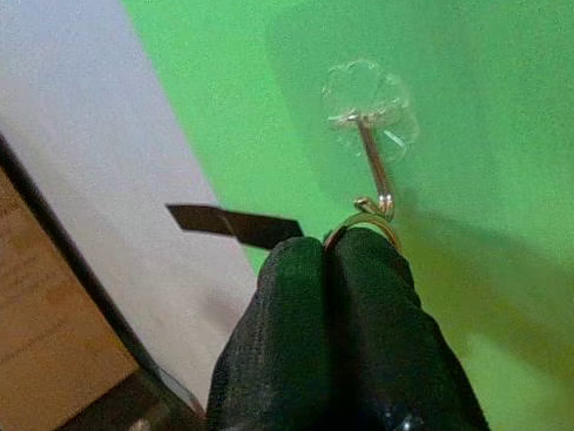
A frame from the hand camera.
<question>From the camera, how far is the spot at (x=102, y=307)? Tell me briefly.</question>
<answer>Roughly 62.3 centimetres.</answer>
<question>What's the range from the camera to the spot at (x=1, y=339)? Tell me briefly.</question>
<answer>That's 50.1 centimetres.</answer>
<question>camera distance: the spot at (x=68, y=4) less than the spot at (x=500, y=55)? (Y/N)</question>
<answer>N.</answer>
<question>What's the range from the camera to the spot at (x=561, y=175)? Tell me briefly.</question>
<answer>Close to 7.6 centimetres.</answer>
